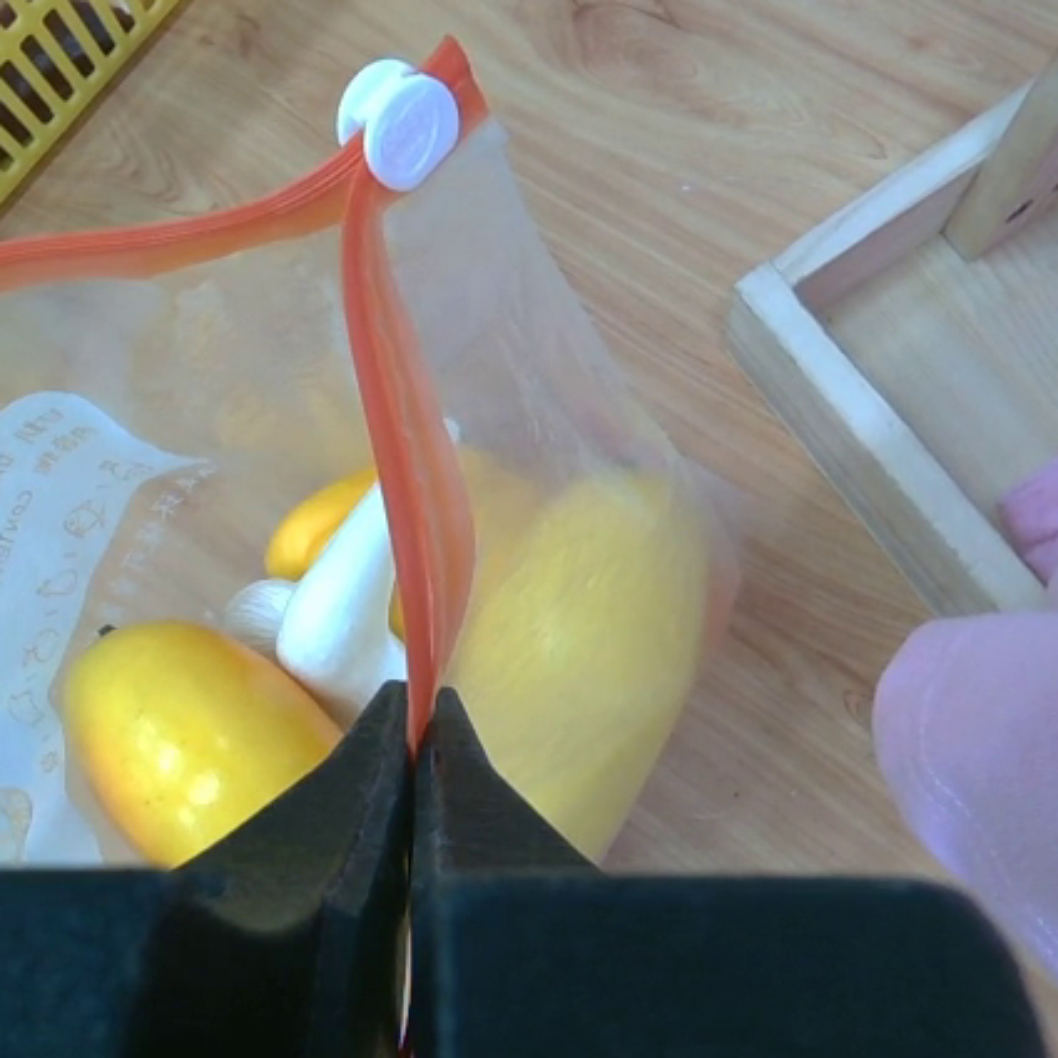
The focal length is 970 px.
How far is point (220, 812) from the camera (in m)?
0.22
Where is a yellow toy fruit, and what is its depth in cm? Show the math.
Position in the image: (187, 725)
Edges: (96, 791), (263, 657)
Span in the image = sqrt((263 - 96)^2 + (791 - 657)^2) = 214 px
Real span: about 5.1 cm
Distance from the camera = focal length * real span / span in the image = 970 * 5.1 / 214 = 23.1 cm
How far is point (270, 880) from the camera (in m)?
0.08
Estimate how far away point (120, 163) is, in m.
0.45
